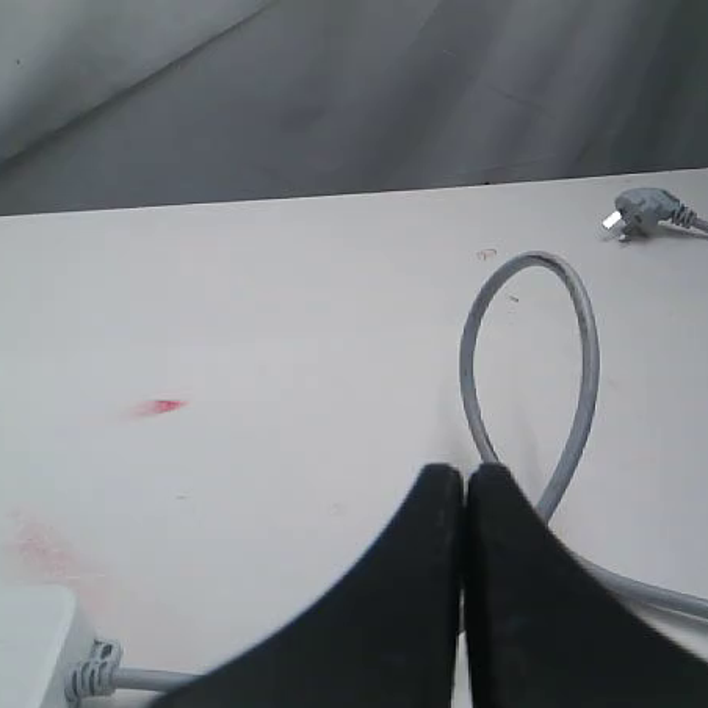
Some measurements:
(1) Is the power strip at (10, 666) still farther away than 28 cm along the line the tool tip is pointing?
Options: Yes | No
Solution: No
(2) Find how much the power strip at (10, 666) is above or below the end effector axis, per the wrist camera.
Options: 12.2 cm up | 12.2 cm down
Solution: 12.2 cm down
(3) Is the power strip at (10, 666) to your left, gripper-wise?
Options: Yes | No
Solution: Yes
